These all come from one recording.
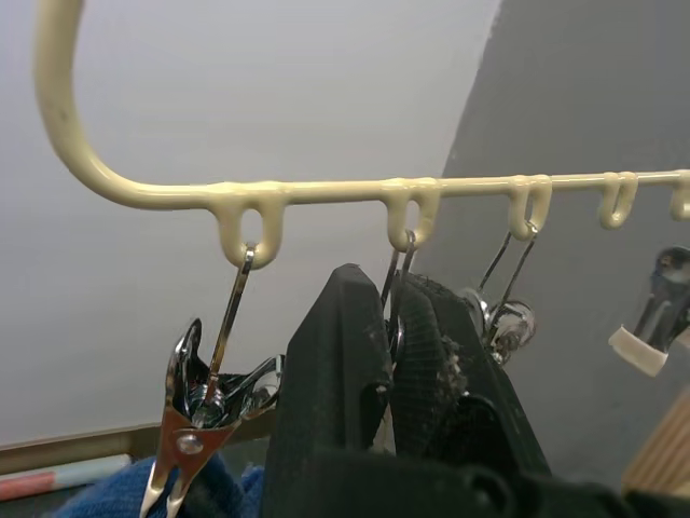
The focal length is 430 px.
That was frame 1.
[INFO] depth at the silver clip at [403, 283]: 0.095 m
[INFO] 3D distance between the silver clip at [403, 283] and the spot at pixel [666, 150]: 0.599 m
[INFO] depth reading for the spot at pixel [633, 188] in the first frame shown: 0.158 m
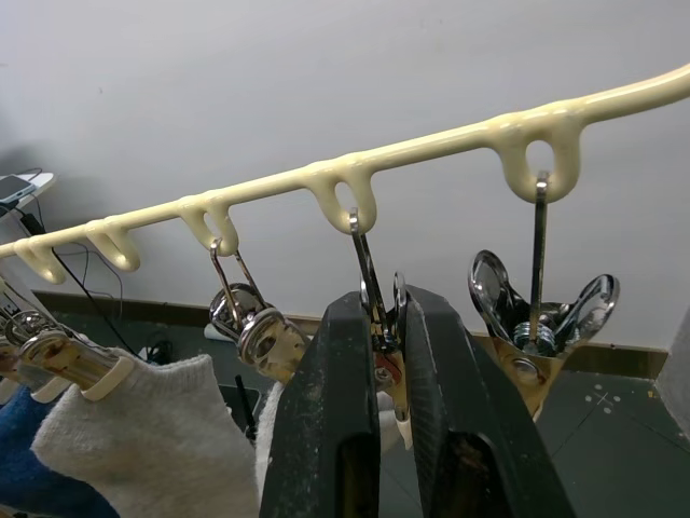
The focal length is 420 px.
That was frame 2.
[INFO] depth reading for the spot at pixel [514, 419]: 0.064 m
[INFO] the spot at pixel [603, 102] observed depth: 0.079 m
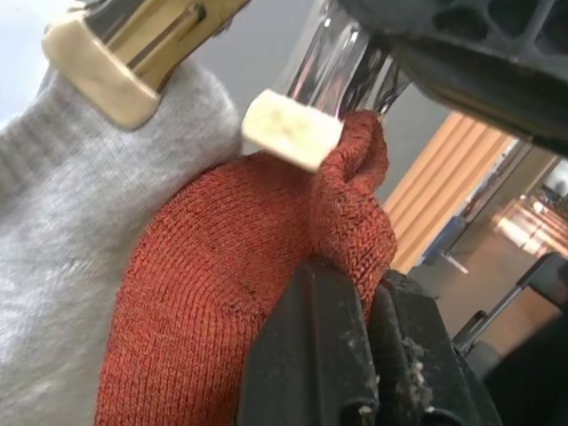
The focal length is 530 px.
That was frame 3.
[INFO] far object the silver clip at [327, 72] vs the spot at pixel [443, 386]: the silver clip at [327, 72]
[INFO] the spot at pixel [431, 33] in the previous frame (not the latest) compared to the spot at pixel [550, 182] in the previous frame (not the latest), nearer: the spot at pixel [550, 182] in the previous frame (not the latest)
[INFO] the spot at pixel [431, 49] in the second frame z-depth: 0.660 m
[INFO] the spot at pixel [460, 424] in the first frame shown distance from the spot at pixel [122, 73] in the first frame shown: 0.620 m
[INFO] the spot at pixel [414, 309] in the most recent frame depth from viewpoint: 0.078 m
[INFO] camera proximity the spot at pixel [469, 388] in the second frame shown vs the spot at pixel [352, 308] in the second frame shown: the spot at pixel [469, 388] in the second frame shown
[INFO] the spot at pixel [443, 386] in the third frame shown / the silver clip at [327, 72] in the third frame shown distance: 0.062 m
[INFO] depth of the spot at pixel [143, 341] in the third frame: 0.088 m
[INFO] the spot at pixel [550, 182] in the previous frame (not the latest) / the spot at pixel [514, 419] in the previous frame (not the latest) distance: 0.055 m
